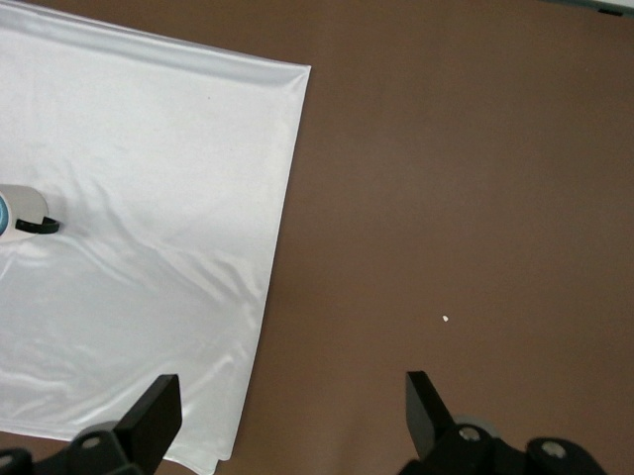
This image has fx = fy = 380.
1. What distance separates the spot at pixel 305,235 from the spot at pixel 25,427 (metres)? Tell me briefly.
Best guess: 0.596 m.
2. What's the camera depth reading for the spot at pixel 570,170 (metres)? Answer in a sentence.
It's 0.616 m away.
3. In this picture, how far from the camera is the spot at pixel 25,427 (metres)? Tell me briefly.
Around 0.665 m.
